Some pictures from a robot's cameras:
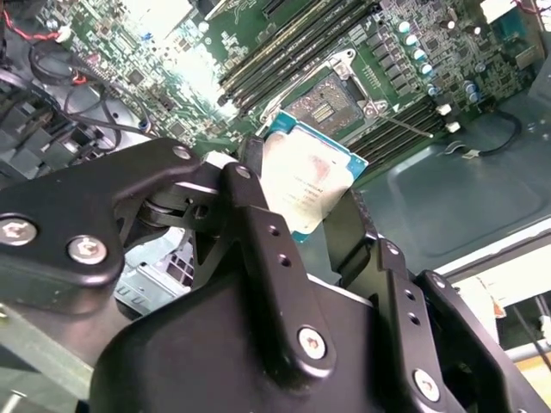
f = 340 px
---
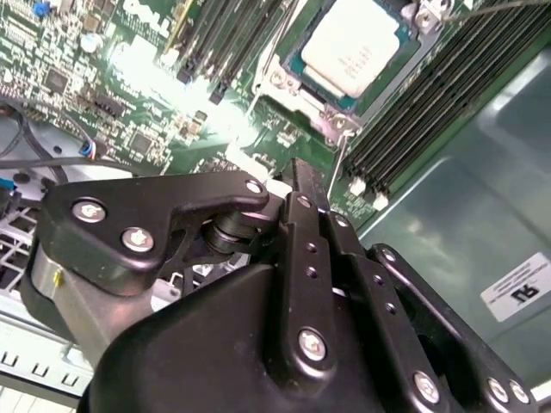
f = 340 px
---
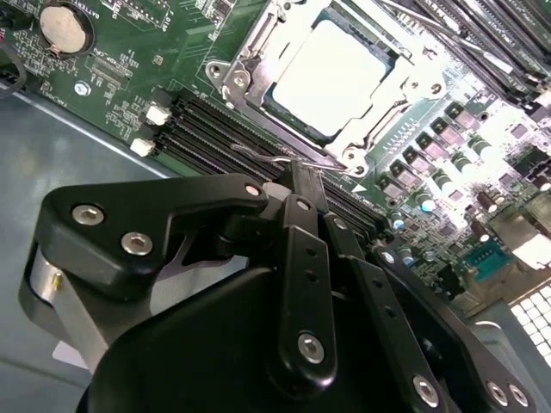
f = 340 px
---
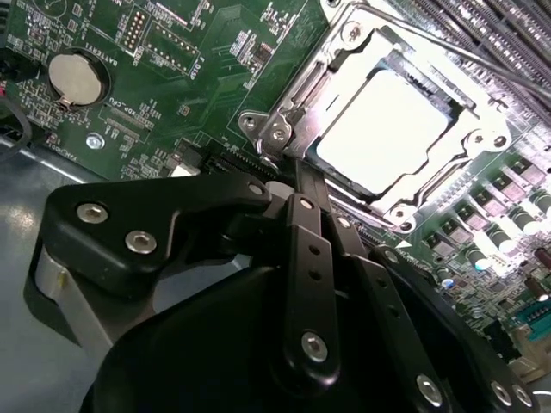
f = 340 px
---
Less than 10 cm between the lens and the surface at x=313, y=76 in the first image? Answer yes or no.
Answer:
no
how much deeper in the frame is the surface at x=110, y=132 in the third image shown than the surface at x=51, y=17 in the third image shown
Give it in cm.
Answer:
Roughly 3.6 cm farther from the camera.
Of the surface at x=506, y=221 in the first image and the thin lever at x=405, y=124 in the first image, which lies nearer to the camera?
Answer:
Closer: the surface at x=506, y=221 in the first image
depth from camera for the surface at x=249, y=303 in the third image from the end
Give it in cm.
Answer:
About 7.8 cm.
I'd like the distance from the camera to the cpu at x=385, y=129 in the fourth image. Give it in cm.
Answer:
The cpu at x=385, y=129 in the fourth image sits about 13.9 cm away.
